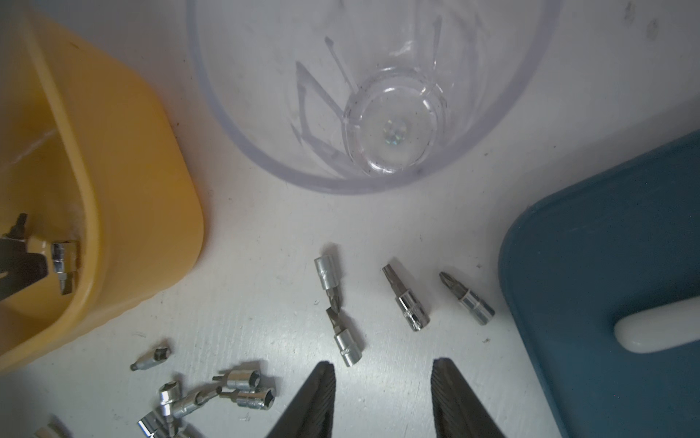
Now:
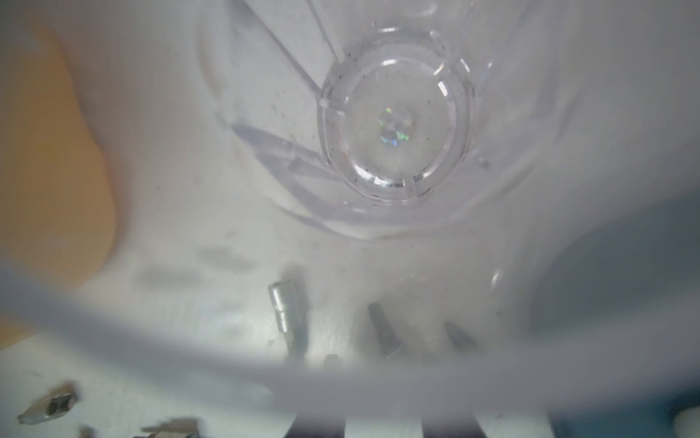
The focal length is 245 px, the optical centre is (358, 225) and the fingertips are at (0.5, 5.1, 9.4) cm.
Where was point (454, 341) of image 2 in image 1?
[448, 286]
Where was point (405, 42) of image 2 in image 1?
[399, 75]
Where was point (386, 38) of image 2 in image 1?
[385, 74]
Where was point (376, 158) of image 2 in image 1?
[382, 155]
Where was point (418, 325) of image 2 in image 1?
[421, 278]
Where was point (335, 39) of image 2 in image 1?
[352, 79]
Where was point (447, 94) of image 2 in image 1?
[429, 107]
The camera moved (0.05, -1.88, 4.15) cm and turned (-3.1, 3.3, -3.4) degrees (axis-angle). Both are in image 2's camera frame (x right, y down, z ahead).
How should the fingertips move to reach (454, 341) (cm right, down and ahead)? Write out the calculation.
Match in image 1: (448, 286)
Lens distortion: small
With the camera's turn undone = (448, 286) rotated by (3.1, -3.3, 3.4) degrees = (428, 276)
Parallax in y = 276 − 341 = -65 px
Pixels from centre = 276 − 225 = 51 px
Depth = (focal length × move down − pixels from centre × move ahead) / parallax = (245 × (-1.88) − 51 × 4.15) / (-65) = (-460.6 − 211.65) / (-65) = -672.25 / (-65) = 10.3 cm
Right of the camera ≈ 4.1 cm
Down from the camera ≈ 4.6 cm
From the fingertips = (right, down, depth) − fingertips = (4.1, 4.6, 10.3) − (0.5, 5.1, 9.4) = (3.6, -0.5, 0.9) cm
Would the fingertips close on that exact spot? maybe
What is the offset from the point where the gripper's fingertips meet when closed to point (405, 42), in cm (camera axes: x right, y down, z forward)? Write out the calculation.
Match in image 1: (399, 75)
Lens distortion: small, but non-square pixels can throw off triangulation
Estimated depth ≈ 10.0 cm
Right of the camera ≈ 1.9 cm
Down from the camera ≈ -7.0 cm
From the fingertips = (right, down, depth) − fingertips = (1.9, -7.0, 10.0) − (0.5, 5.1, 9.4) = (1.4, -12.1, 0.6) cm
Would the fingertips close on that exact spot? no
